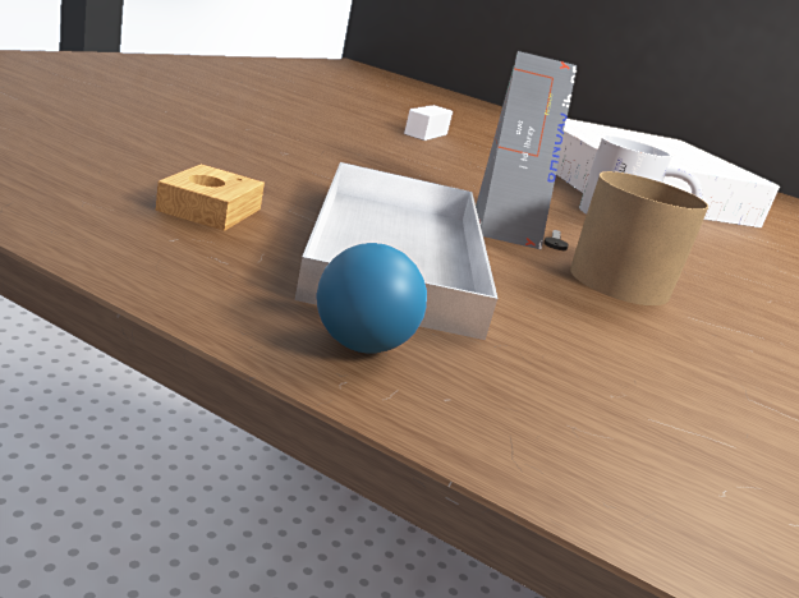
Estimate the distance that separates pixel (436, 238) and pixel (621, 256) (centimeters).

Approximately 13.9 centimetres

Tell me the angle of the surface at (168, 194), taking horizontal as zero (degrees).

Approximately 90°

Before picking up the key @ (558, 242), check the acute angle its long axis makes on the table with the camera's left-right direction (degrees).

Approximately 77°

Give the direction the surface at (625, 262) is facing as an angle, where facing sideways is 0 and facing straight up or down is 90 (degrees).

Approximately 1°

